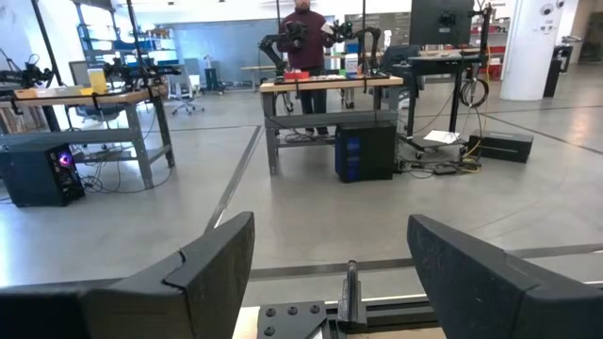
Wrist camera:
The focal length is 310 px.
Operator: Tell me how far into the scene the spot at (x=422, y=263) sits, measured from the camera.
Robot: About 0.096 metres from the camera.
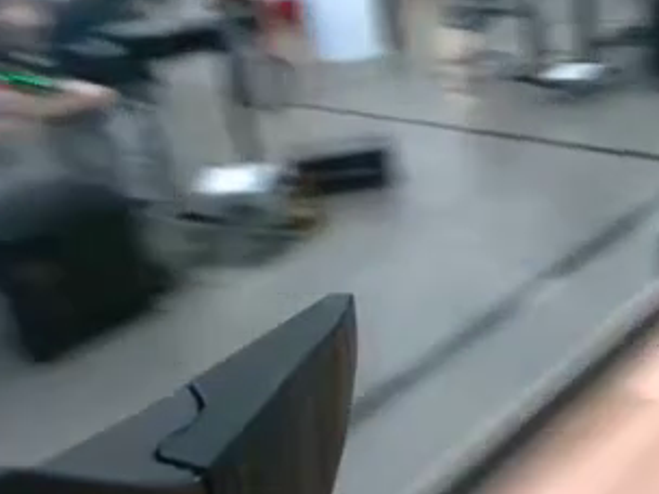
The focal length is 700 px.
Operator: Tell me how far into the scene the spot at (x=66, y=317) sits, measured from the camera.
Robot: About 2.442 metres from the camera.
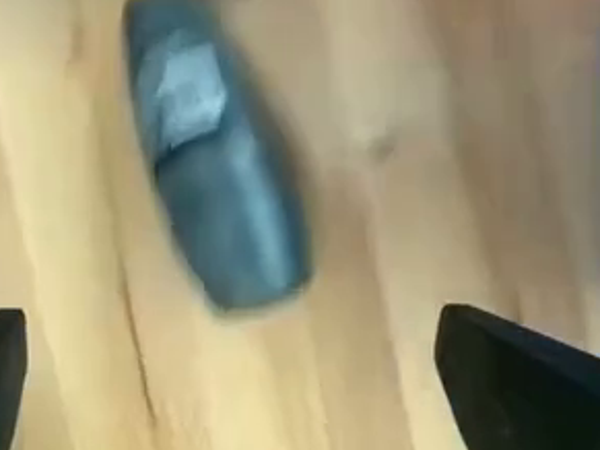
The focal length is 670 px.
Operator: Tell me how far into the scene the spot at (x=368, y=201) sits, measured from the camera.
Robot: About 0.233 metres from the camera.
